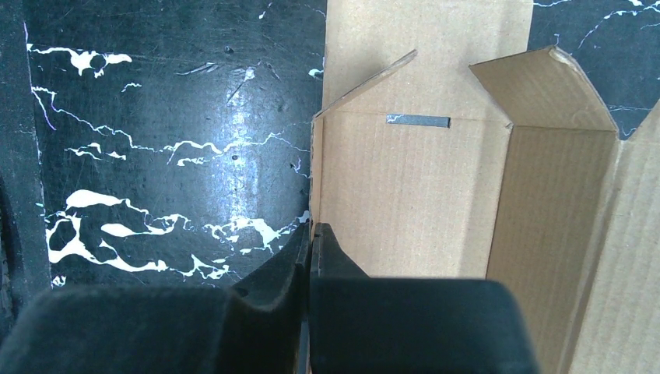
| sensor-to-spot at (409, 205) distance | 164 millimetres |
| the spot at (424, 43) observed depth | 149 millimetres |
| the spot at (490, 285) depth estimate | 34 millimetres |
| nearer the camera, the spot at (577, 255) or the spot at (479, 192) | The spot at (577, 255) |
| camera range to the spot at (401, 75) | 152 millimetres |
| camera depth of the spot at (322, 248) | 108 millimetres |
